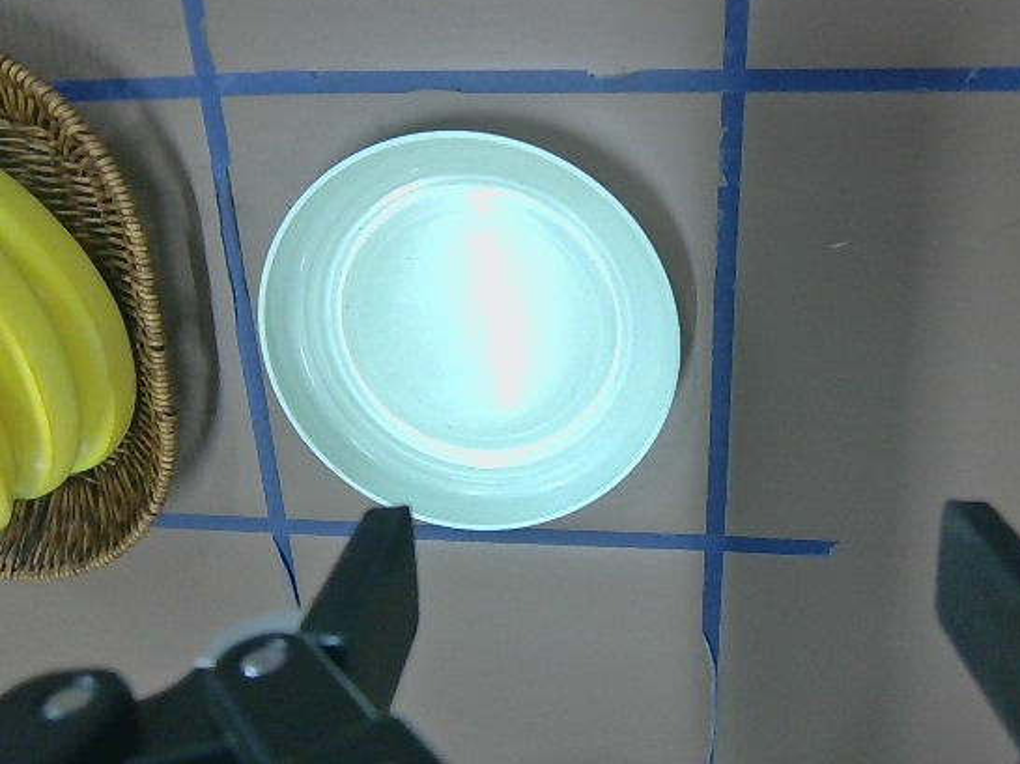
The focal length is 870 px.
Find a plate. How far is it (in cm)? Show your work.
Pixel: (471, 333)
Opposite edges: (318, 180), (619, 481)
Size in the image = sqrt((619 - 318)^2 + (481 - 180)^2) = 426 px
Physical size: about 19.6 cm
Distance = focal length * physical size / size in the image = 870 * 19.6 / 426 = 40.0 cm
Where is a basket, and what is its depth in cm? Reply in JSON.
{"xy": [68, 531], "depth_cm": 46.1}
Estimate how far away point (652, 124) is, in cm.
38.6
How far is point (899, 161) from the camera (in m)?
0.383
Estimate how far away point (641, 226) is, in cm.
40.2
